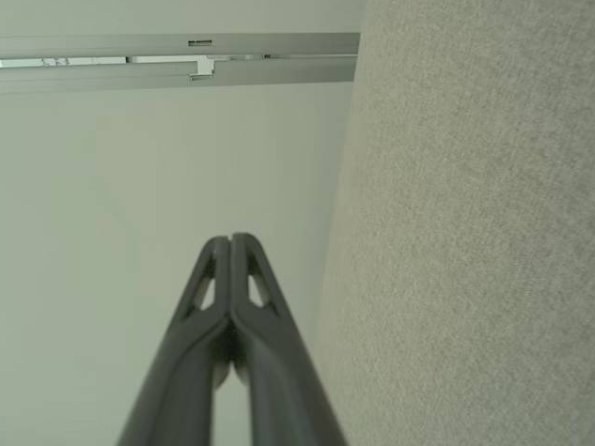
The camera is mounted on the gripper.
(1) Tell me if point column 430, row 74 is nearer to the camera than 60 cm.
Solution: Yes
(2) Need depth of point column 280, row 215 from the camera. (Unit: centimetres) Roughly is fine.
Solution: Approximately 85 cm
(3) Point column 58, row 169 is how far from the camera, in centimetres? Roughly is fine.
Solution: Approximately 72 cm
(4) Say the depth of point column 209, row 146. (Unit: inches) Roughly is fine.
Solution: Approximately 30 in
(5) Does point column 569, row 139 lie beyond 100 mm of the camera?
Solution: Yes
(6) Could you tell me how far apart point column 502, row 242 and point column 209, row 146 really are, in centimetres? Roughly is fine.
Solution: Approximately 61 cm
